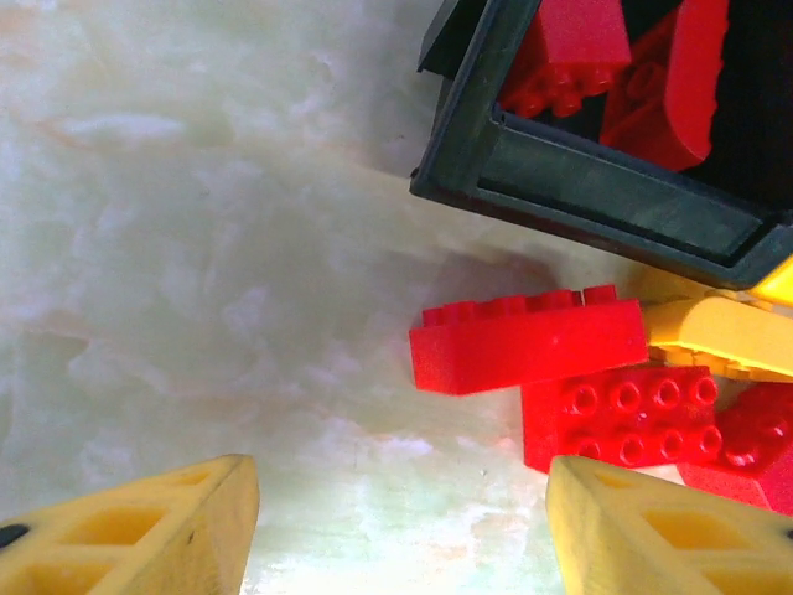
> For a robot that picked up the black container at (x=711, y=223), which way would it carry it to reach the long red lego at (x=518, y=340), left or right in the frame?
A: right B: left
B
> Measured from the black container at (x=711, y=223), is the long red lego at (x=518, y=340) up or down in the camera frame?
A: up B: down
B
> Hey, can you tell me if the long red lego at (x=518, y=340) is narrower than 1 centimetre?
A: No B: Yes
A
